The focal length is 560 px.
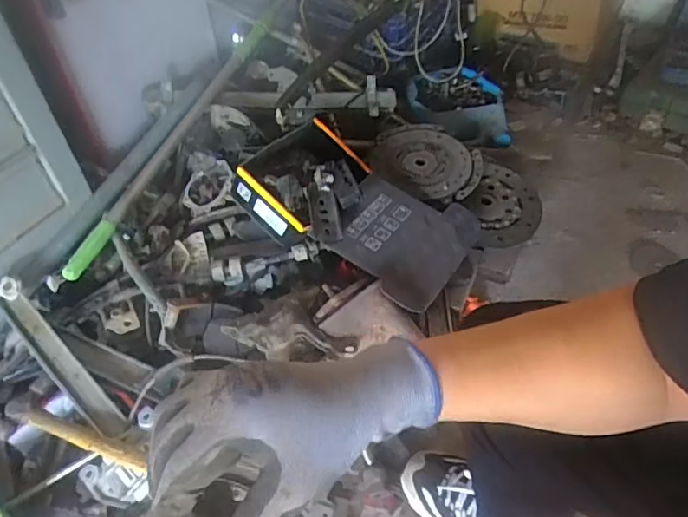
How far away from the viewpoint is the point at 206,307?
93.3 cm

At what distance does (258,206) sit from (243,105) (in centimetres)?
35.0

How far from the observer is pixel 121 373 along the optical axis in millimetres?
893

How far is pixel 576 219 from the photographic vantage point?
46.93 inches

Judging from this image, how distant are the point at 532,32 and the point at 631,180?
515 millimetres

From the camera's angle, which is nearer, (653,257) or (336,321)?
(336,321)

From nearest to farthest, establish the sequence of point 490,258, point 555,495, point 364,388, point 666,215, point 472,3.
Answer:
point 364,388 < point 555,495 < point 490,258 < point 666,215 < point 472,3

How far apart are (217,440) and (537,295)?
0.92 m

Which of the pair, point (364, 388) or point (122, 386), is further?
point (122, 386)

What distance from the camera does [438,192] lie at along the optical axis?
3.455 ft

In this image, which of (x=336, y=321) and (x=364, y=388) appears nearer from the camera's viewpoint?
(x=364, y=388)

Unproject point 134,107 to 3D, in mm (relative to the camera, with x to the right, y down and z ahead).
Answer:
(-477, -344, 1288)

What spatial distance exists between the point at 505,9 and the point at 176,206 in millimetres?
1096

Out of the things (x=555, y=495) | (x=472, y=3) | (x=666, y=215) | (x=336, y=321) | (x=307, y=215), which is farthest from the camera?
(x=472, y=3)

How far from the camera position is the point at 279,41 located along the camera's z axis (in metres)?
1.36

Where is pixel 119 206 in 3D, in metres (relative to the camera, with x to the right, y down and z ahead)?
(-0.424, -0.099, 1.065)

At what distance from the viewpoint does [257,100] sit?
125.0 cm

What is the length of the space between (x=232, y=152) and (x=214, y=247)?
7.78 inches

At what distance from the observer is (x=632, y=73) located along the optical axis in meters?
1.53

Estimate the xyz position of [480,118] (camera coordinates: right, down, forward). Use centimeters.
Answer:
(32.5, -33.3, 131.0)

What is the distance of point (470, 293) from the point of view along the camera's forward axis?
103.1 cm

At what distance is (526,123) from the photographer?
1403 mm

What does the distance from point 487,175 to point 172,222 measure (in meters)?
0.63
